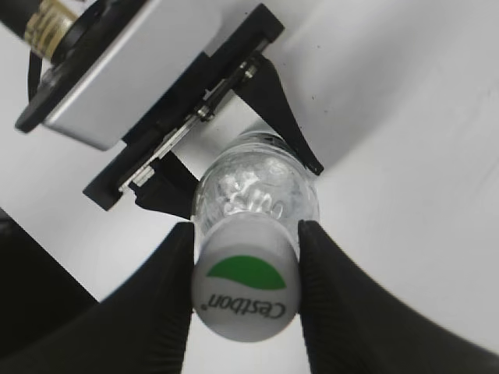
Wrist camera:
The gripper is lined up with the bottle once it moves 4 mm to the right and 1 mm up.
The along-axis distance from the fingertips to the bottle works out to 38 mm.
